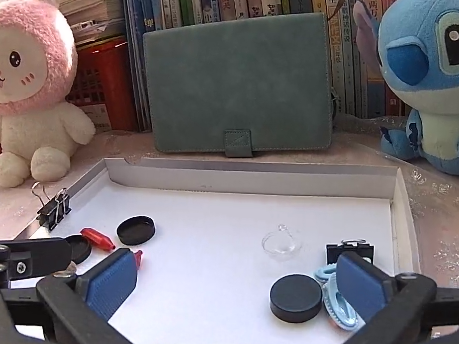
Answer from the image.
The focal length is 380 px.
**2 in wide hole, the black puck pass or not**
Yep.

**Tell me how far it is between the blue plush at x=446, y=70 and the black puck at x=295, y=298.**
~8.7 in

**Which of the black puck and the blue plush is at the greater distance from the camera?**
The farther one is the blue plush.

